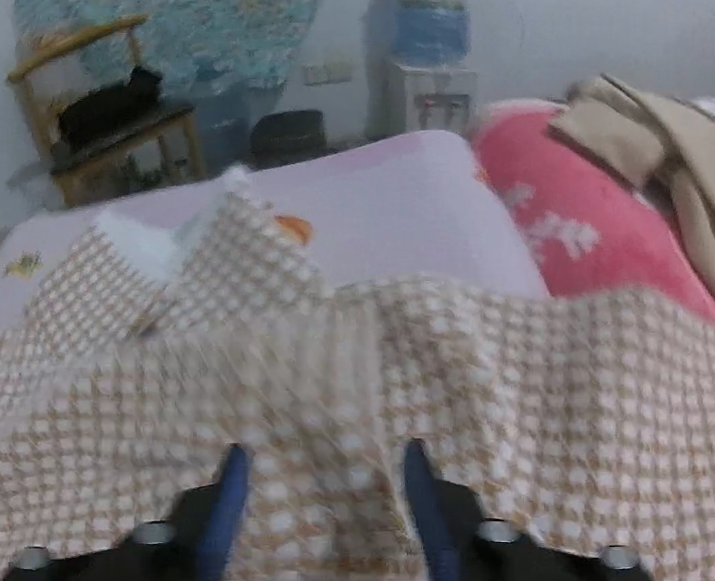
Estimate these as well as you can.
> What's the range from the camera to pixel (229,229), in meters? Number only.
0.251
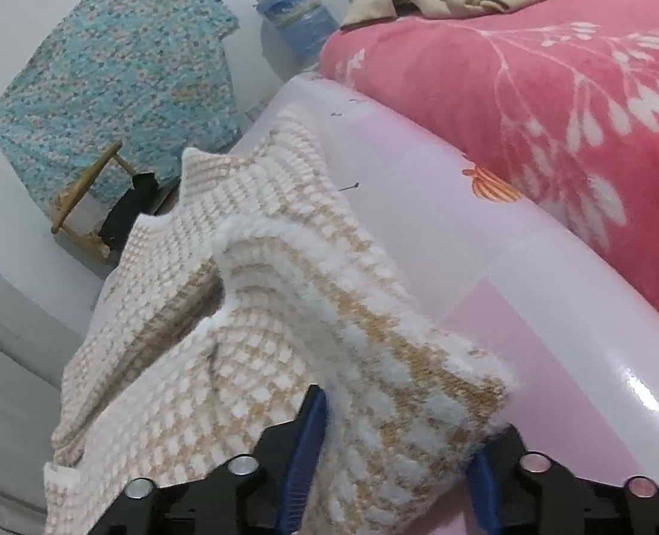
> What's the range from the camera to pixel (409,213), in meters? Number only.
0.163
